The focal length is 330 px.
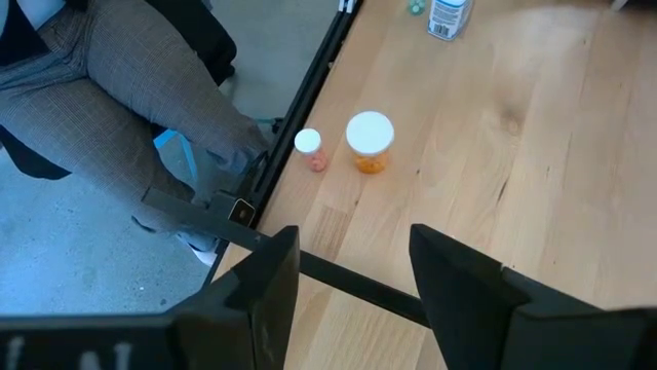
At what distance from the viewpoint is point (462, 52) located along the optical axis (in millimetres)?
407

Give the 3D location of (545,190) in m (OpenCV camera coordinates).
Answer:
(0.223, 0.007, 0.339)

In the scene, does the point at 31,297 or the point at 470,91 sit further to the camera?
the point at 31,297

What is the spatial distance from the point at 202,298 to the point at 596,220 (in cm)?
38.8

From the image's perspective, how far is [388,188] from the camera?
1.202 ft

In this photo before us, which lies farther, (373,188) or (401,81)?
(401,81)

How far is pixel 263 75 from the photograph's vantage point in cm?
145.9

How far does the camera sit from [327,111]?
1.351ft

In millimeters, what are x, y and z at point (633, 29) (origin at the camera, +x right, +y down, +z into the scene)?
(352, -178, 380)

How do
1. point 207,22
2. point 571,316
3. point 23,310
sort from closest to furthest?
point 571,316
point 207,22
point 23,310

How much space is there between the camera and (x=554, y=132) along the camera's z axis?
14.05 inches

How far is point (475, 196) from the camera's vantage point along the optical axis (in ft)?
1.143

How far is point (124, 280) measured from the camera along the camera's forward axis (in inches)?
47.86

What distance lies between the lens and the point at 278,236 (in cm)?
9.3

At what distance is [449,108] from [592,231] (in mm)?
190

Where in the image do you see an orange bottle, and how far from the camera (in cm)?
(369, 143), 31.3 cm

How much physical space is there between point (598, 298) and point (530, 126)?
180mm

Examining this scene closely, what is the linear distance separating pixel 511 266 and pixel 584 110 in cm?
19.3
